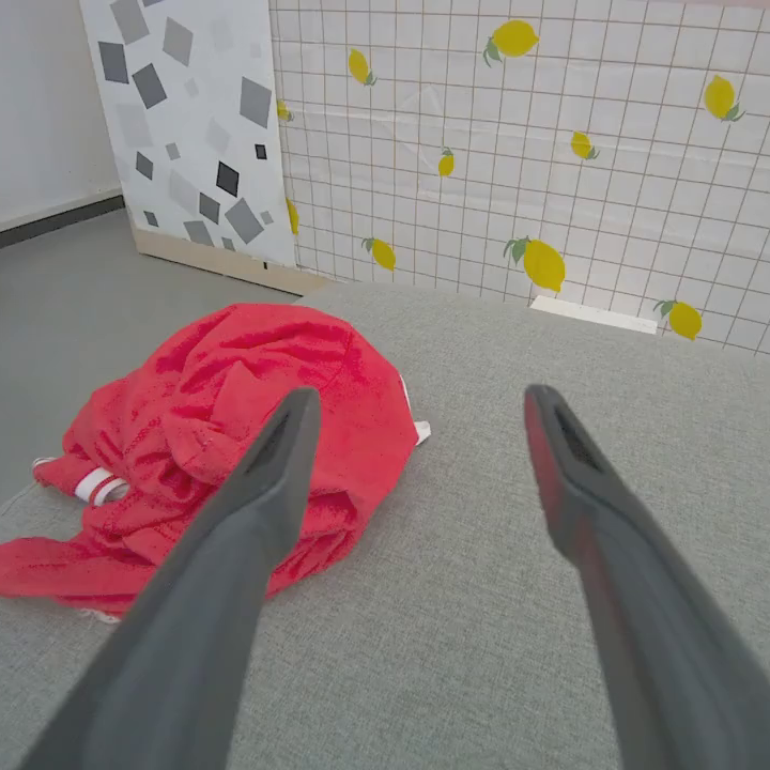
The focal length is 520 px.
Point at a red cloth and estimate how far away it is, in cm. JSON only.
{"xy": [164, 429], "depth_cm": 22.9}
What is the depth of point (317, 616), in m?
0.228
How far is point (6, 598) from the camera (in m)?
0.244
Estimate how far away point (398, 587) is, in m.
0.239
